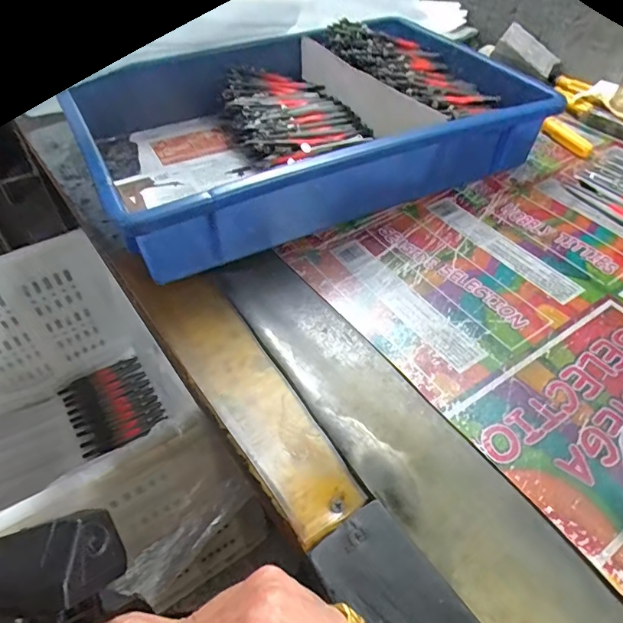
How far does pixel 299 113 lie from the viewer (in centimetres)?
48.0

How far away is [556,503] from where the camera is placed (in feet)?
0.856

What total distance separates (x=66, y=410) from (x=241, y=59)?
0.562 meters

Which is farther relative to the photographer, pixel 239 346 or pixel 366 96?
pixel 366 96

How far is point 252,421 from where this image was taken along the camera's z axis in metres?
0.293

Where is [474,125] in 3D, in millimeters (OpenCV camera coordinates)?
(146, -167, 421)

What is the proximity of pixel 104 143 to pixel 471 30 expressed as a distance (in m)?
0.544

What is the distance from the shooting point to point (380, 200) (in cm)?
43.7

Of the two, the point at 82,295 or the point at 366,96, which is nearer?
the point at 366,96

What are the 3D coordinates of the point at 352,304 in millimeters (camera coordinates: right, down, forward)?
(32, -5, 363)

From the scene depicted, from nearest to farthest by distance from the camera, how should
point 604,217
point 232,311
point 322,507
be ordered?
point 322,507 < point 232,311 < point 604,217

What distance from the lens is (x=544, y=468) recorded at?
275mm

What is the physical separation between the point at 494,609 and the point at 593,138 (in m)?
0.508

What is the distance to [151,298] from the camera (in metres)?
0.354

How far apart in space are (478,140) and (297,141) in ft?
0.563

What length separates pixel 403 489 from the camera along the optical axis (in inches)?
10.39

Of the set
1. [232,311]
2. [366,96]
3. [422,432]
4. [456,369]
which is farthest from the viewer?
[366,96]

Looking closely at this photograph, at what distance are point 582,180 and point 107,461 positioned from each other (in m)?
0.523

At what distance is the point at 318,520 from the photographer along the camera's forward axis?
0.254 m

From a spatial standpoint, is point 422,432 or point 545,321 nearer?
point 422,432

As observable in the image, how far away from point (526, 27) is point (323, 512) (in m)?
0.692

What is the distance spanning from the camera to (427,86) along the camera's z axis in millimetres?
468

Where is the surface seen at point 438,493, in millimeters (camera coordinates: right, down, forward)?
(72, 103, 266)
